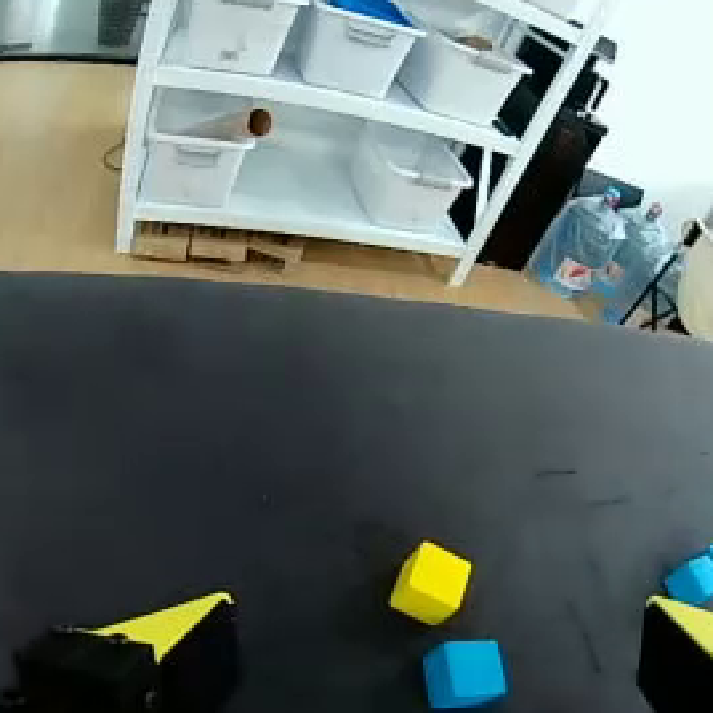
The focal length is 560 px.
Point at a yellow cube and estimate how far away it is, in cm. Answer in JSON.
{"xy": [429, 581], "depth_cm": 27.7}
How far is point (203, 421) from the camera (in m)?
0.32
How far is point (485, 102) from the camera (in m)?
1.43
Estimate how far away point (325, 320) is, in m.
0.42
